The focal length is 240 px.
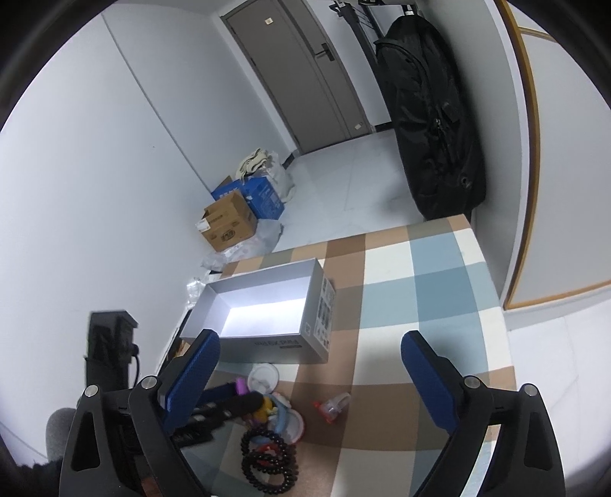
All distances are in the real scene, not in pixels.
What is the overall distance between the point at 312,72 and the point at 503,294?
7.827 ft

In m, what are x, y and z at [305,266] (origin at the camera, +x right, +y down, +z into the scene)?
(-0.008, 0.001, 0.266)

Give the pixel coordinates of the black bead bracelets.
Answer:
(267, 455)

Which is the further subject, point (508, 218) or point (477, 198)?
point (477, 198)

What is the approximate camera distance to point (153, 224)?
3.142ft

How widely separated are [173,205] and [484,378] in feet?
4.43

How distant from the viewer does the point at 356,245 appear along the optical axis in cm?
34.0

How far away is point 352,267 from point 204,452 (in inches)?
12.03

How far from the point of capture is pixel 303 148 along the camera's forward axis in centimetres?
238.1

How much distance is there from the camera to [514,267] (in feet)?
1.05

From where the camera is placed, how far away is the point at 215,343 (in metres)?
0.10

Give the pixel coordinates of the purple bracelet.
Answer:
(241,386)

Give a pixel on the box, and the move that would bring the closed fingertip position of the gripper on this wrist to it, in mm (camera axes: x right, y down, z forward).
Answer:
(267, 344), offset (-43, 39, 84)

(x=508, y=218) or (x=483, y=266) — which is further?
(x=508, y=218)

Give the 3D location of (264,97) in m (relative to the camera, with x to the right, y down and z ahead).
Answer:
(-0.500, -1.745, 1.959)

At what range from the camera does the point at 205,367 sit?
8.7cm

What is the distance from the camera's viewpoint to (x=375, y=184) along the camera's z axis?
4.281 ft

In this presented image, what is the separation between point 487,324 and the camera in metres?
0.17

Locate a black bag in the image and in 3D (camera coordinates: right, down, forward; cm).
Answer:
(432, 126), at (20.4, -23.6, 31.1)

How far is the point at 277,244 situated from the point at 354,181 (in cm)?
65.8

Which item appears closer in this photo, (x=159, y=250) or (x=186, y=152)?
(x=159, y=250)
